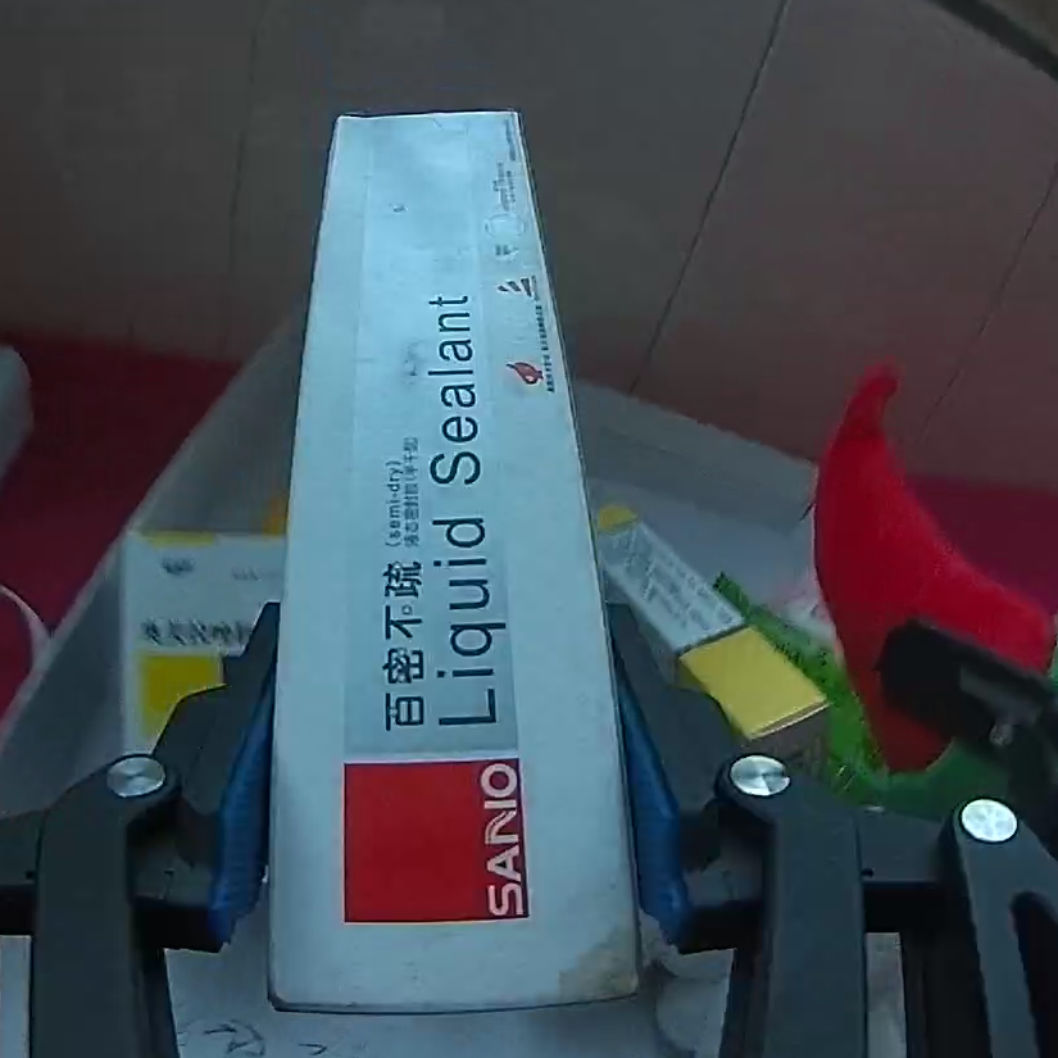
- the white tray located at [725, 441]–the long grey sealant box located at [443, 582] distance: 25 cm
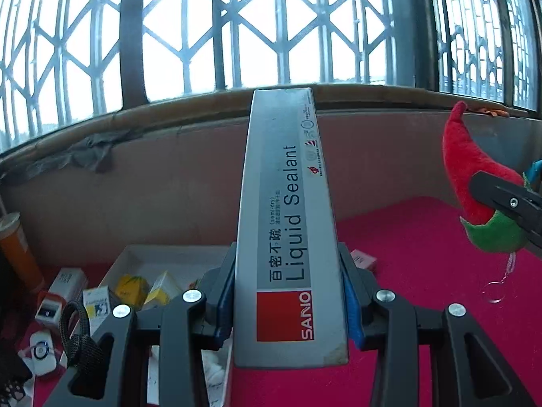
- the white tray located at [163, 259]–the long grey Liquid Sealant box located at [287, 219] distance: 41 cm
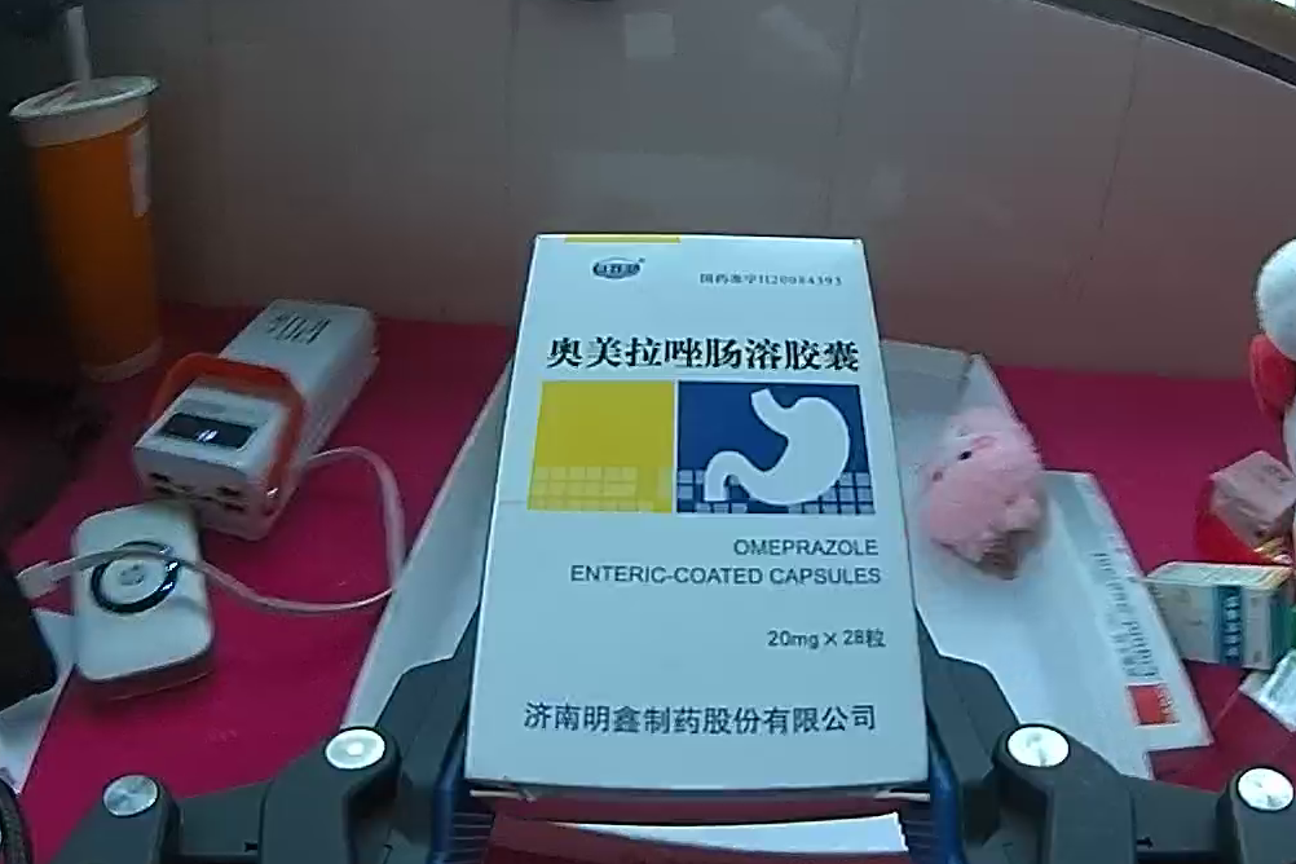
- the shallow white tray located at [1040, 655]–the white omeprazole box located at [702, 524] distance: 27 cm
